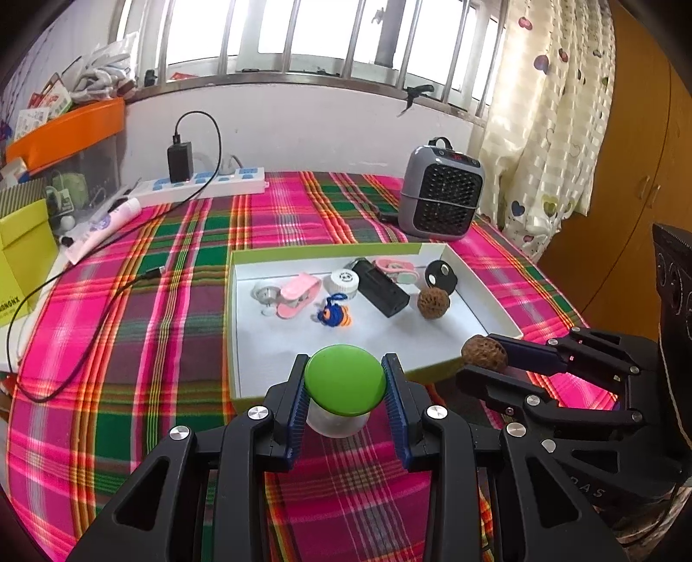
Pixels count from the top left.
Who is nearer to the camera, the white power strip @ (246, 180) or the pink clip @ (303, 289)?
From the camera's viewpoint, the closer of the white power strip @ (246, 180) and the pink clip @ (303, 289) is the pink clip.
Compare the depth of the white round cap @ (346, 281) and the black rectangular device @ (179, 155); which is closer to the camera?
In the comparison between the white round cap @ (346, 281) and the black rectangular device @ (179, 155), the closer to the camera is the white round cap.
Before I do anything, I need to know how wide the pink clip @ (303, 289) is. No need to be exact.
The physical width of the pink clip @ (303, 289) comes out to 24 mm.
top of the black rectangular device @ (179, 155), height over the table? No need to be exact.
Measured up from the table, the highest point of the black rectangular device @ (179, 155) is at 88 mm.
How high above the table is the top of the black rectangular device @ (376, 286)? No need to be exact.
Measured up from the table, the highest point of the black rectangular device @ (376, 286) is at 24 mm.
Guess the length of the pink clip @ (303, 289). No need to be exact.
At its longest, the pink clip @ (303, 289) measures roughly 45 mm.
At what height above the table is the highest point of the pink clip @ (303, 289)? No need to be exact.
The top of the pink clip @ (303, 289) is 26 mm above the table.
